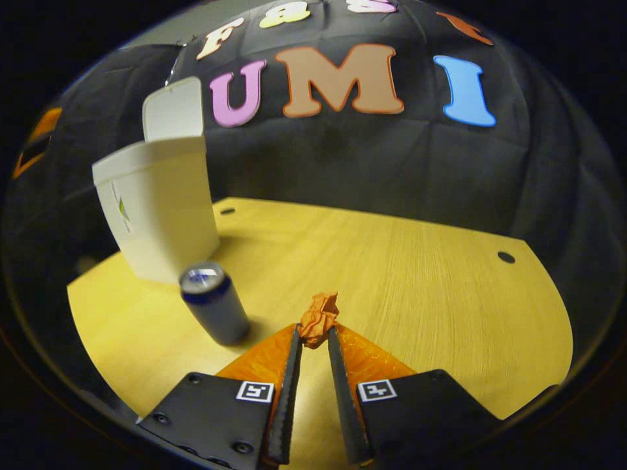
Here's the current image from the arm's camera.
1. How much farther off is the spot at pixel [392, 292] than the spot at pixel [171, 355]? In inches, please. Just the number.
4.6
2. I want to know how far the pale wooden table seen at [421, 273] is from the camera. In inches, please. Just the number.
13.6
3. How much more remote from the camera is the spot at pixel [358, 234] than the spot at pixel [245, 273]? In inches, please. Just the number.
5.4
